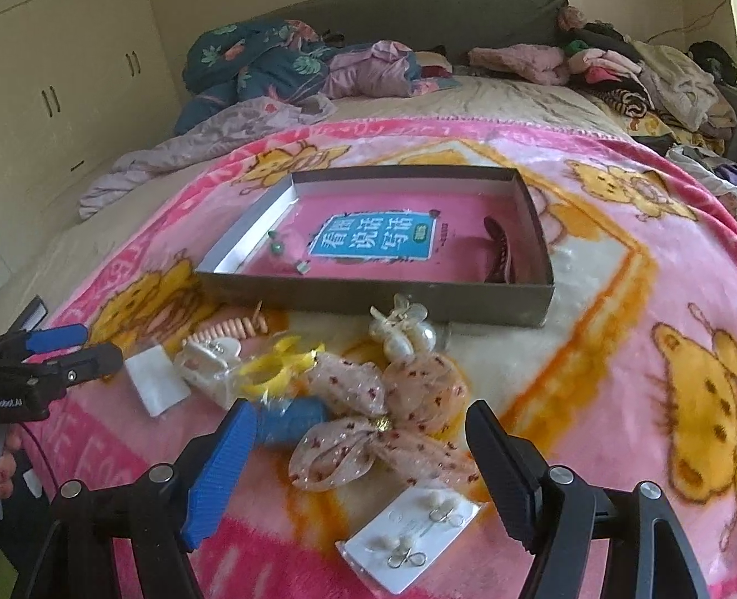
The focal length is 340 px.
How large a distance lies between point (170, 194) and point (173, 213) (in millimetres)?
270

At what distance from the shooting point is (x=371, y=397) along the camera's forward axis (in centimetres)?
18.0

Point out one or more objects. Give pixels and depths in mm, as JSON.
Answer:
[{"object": "shallow cardboard box", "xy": [375, 298], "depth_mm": 250}, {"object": "dotted peach fabric bow", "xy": [381, 426], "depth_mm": 176}, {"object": "pink blanket", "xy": [614, 342], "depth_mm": 205}, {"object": "white earring card", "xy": [408, 537], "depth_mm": 140}]

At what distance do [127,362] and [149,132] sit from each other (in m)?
2.712

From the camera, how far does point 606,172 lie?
0.436 metres

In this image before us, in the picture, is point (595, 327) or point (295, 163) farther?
point (295, 163)

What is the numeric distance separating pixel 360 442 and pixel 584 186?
17.76 inches

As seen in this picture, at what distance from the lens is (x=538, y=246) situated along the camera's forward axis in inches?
10.40

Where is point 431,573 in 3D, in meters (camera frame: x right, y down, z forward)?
(0.034, 0.139, 0.131)

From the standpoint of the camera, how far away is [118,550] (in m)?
0.148

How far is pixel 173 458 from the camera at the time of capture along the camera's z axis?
19.7 cm

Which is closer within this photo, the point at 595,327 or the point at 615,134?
the point at 595,327

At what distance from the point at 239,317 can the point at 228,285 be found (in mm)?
31

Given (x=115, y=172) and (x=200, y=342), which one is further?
(x=115, y=172)

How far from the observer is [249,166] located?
2.032 feet

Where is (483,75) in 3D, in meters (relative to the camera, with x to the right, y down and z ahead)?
(0.567, -1.108, 1.355)

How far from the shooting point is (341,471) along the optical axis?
16.0 cm

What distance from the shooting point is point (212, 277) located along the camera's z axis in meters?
0.282
